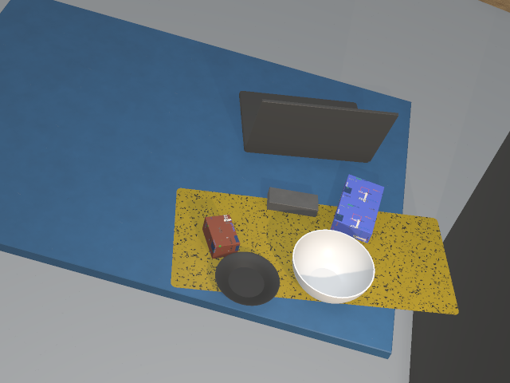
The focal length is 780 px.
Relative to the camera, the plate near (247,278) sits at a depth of 1.7 meters.
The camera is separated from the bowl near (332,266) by 1.8 meters.
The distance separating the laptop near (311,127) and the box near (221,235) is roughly 0.4 meters.
